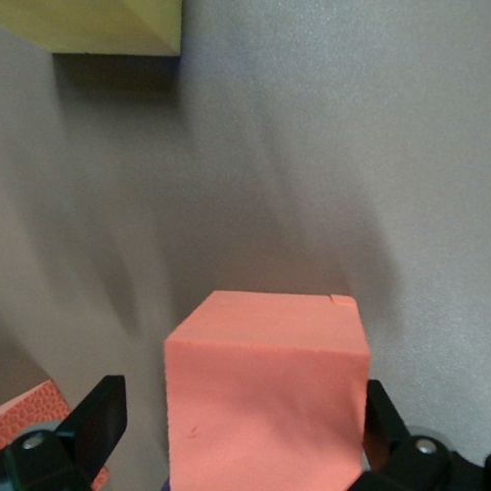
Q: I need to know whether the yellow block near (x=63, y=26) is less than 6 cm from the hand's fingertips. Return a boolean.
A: false
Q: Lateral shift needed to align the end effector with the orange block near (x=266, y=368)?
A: The lateral offset of the orange block near (x=266, y=368) from the gripper fingertips is 1.0 cm to the right.
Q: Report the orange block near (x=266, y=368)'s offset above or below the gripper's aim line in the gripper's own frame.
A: Looking through the wrist camera, the vertical separation between the gripper's forward line and the orange block near (x=266, y=368) is 3.1 cm up.
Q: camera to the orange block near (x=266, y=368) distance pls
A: Along the camera's viewing axis, the orange block near (x=266, y=368) is 11.7 cm out.
